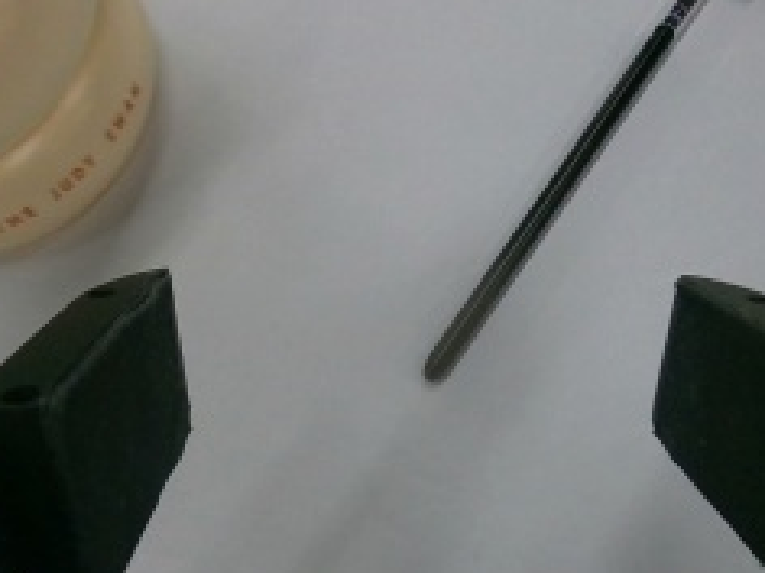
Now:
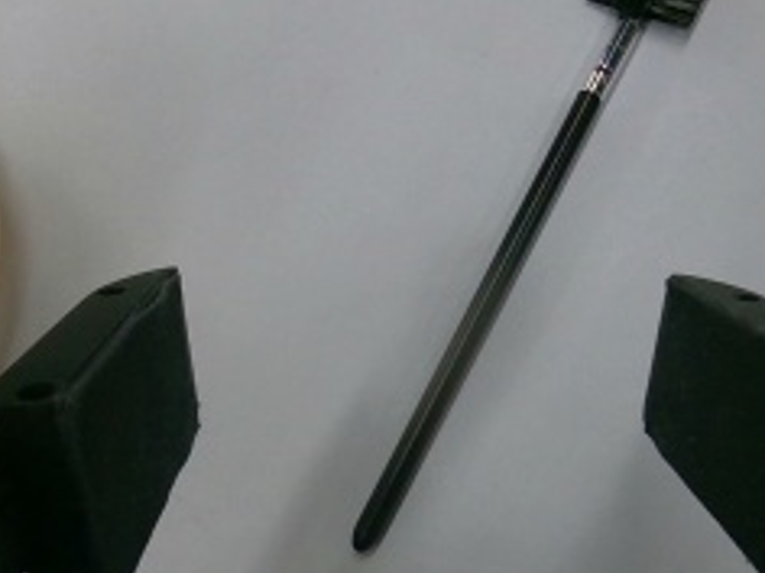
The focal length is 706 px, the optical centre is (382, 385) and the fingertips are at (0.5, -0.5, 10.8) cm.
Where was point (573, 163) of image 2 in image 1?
[635, 99]
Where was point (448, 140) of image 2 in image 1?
[539, 58]
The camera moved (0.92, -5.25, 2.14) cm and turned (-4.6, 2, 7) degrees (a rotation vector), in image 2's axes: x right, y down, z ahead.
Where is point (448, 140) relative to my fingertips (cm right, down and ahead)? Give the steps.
Same point in image 1: (539, 58)
Lens distortion: small
Without the rotation = (539, 58) rotated by (4.6, -2, -7) degrees = (474, -27)
Parallax in y = -27 - 140 = -167 px
Pixels from centre = -27 - 385 = -412 px
Depth = (focal length × move down - pixels from centre × move ahead) / parallax = (706 × (-5.25) - (-412) × 2.14) / (-167) = (-3706.5 - (-881.68)) / (-167) = -2824.82 / (-167) = 16.9 cm
Right of the camera = (x - centre x) × depth / focal length = (448 - 382) × 16.9 / 706 = 1.6 cm
Down from the camera = (y - centre y) × depth / focal length = (140 - 385) × 16.9 / 706 = -5.9 cm
From the fingertips = (right, down, depth) - fingertips = (1.6, -5.9, 16.9) - (0.5, -0.5, 10.8) = (1.1, -5.4, 6.1) cm
If I closed now, would that point be between the fingertips? no
